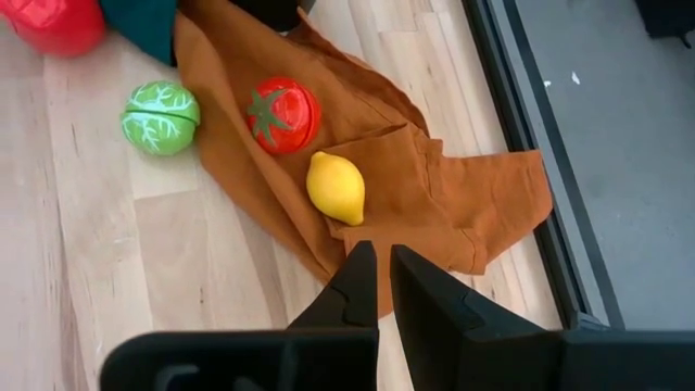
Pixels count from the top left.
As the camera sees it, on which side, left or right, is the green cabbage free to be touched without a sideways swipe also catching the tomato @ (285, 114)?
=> left
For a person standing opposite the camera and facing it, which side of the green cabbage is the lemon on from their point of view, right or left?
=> left
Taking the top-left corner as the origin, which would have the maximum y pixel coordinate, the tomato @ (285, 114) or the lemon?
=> the lemon
